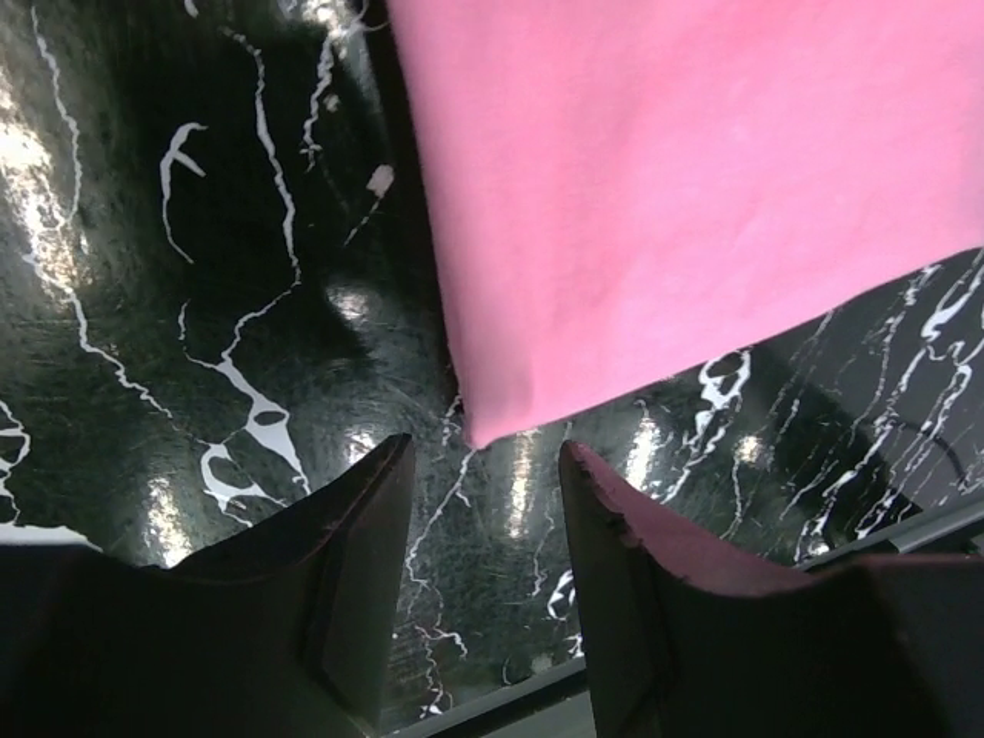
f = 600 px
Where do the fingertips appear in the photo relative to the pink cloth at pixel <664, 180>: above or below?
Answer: Below.
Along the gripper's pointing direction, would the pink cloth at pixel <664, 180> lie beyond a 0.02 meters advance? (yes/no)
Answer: Yes.
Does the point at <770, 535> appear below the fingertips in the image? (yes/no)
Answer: Yes.
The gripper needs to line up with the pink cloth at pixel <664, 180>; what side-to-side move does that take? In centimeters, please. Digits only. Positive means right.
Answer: 4.1
